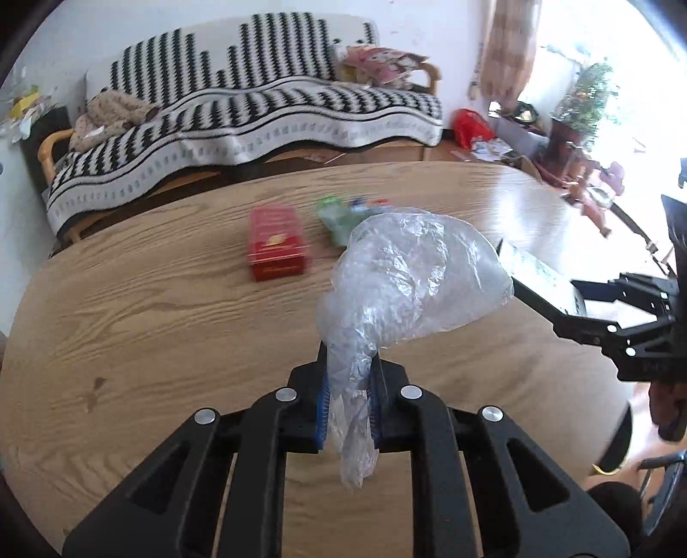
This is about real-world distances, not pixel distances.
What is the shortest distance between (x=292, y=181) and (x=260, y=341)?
10.61 inches

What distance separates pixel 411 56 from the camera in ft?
2.89

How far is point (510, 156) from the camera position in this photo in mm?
1871

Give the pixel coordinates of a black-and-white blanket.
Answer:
(258, 107)

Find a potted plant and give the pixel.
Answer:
(580, 112)

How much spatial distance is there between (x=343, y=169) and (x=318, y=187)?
77 millimetres

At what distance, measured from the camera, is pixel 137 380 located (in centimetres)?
17.0

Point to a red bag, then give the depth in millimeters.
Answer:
(470, 127), 1803 millimeters

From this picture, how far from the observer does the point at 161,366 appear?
183 mm

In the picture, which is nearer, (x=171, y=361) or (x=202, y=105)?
(x=171, y=361)

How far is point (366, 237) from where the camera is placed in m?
0.11

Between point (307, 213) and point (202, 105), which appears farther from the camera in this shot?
point (202, 105)

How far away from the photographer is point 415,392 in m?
0.07

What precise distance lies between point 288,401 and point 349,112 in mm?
965

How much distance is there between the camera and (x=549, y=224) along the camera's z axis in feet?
1.25

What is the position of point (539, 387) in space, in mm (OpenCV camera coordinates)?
(188, 106, 185)

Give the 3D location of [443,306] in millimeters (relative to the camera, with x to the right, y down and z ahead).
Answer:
(39, 11, 98)

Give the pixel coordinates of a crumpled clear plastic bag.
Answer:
(412,279)

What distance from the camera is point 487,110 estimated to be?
191.7 centimetres

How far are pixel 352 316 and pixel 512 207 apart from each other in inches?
18.07

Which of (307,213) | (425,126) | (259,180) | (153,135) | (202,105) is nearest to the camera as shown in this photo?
(307,213)

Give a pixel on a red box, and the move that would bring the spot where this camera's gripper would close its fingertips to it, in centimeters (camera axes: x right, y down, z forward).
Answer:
(277, 245), offset (-6.5, -6.7, 12.2)

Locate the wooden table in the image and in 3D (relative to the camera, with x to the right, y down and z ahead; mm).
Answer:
(150,322), at (-194, 45, 210)
